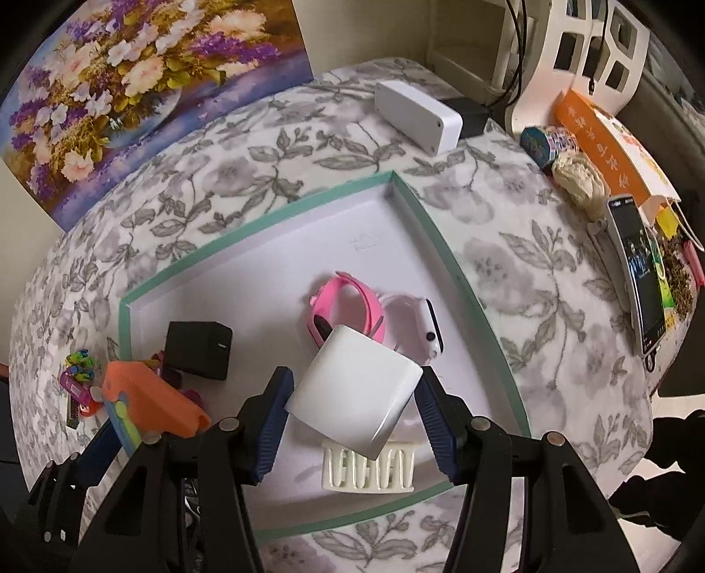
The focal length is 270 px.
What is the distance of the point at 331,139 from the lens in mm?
260

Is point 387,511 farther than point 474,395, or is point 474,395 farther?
point 474,395

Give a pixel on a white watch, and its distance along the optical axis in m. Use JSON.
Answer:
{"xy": [425, 326], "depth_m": 0.155}

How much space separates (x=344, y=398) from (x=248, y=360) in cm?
12.3

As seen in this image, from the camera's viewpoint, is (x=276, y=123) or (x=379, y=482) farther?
(x=276, y=123)

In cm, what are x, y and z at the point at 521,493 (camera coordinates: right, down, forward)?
(13.2, 14.6, 13.9)

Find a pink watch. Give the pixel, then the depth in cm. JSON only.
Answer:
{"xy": [347, 308], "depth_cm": 19.7}

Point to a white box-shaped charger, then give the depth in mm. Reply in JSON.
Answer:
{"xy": [357, 392], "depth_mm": 97}

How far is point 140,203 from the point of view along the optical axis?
0.898 ft

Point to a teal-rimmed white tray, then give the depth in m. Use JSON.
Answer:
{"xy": [445, 246], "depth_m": 0.178}

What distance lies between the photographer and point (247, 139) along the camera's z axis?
27.8cm

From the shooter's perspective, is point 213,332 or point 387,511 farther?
point 213,332

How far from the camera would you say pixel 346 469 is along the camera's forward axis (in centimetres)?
12.3

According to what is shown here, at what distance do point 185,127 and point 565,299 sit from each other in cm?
53.7

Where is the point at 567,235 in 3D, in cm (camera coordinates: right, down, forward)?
(21.6, -6.8, 20.1)

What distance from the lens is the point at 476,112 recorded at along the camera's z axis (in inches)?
8.52

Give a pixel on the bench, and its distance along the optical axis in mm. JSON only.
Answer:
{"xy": [528, 273], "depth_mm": 193}

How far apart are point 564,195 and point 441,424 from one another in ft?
0.972

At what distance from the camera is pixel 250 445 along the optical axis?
7.0 centimetres

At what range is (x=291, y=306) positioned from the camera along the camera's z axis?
0.202 metres

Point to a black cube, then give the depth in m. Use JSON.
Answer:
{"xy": [201, 347], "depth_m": 0.169}

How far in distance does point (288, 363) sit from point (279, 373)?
0.271ft

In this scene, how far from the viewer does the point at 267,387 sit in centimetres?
9.8
